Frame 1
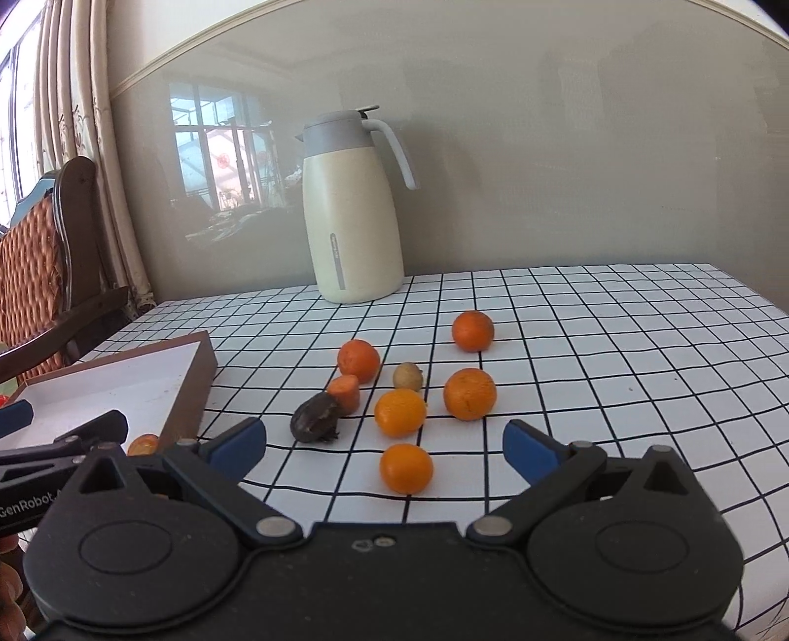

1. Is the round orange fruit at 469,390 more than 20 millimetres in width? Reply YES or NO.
YES.
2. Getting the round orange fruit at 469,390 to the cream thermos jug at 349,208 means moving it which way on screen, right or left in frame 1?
Left.
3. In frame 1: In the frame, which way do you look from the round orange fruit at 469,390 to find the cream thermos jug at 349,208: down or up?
Up.
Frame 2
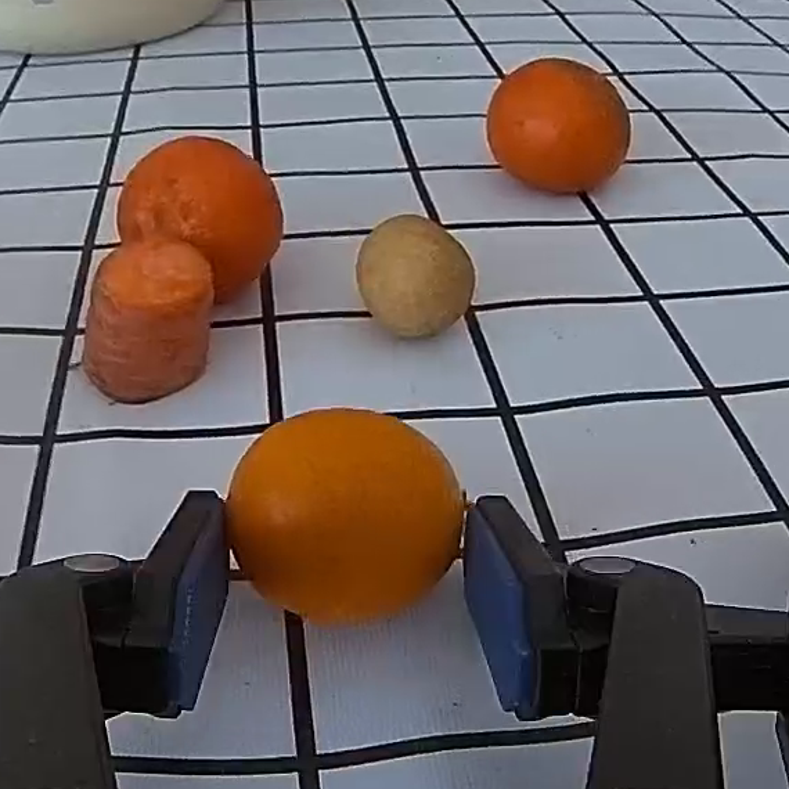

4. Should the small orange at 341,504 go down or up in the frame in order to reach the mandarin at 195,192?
Up.
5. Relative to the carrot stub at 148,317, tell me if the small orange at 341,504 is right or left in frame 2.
Right.
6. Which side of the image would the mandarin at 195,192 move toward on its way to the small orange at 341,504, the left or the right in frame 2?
Right.
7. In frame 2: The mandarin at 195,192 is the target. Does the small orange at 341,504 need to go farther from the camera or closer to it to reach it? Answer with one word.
Farther.
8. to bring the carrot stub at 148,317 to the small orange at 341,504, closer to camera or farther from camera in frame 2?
Closer.
